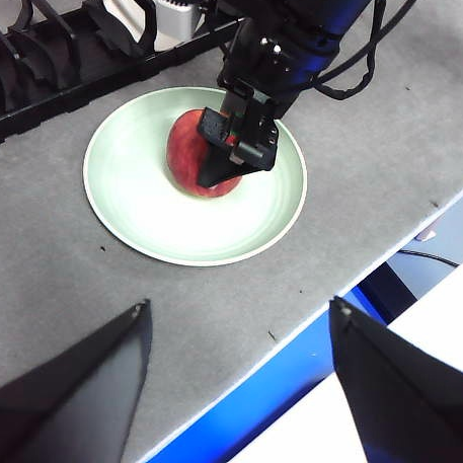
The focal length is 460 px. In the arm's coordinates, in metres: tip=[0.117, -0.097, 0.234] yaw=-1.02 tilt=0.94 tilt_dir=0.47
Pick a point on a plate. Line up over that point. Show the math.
Plate: at (163, 230)
Where the gripper would land: (204, 437)
Error right in the picture ≈ -0.043 m
Error up in the picture ≈ 0.161 m
Picture right, in the arm's axes = (cos(yaw), sin(yaw)) = (cos(-1.02), sin(-1.02)) = (0.523, -0.852)
Picture up, in the arm's axes = (-sin(yaw), cos(yaw)) = (0.852, 0.523)
Move = error right × picture right + error up × picture up = -0.043 × (0.523, -0.852) + 0.161 × (0.852, 0.523) = (0.115, 0.121) m
Target = tip + move = (0.117, -0.097) + (0.115, 0.121) = (0.232, 0.024) m
Length of the move = √(0.115² + 0.121²) = 0.167 m
Already lined up (within 0.02 m)? 0.167 ≥ 0.02, so no
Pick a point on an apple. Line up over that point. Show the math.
Apple: at (188, 154)
Where the gripper would land: (204, 437)
Error right in the picture ≈ -0.025 m
Error up in the picture ≈ 0.201 m
Picture right, in the arm's axes = (cos(yaw), sin(yaw)) = (cos(-1.02), sin(-1.02)) = (0.523, -0.852)
Picture up, in the arm's axes = (-sin(yaw), cos(yaw)) = (0.852, 0.523)
Move = error right × picture right + error up × picture up = -0.025 × (0.523, -0.852) + 0.201 × (0.852, 0.523) = (0.158, 0.126) m
Target = tip + move = (0.117, -0.097) + (0.158, 0.126) = (0.275, 0.029) m
Length of the move = √(0.158² + 0.126²) = 0.202 m
Already lined up (within 0.02 m)? 0.202 ≥ 0.02, so no
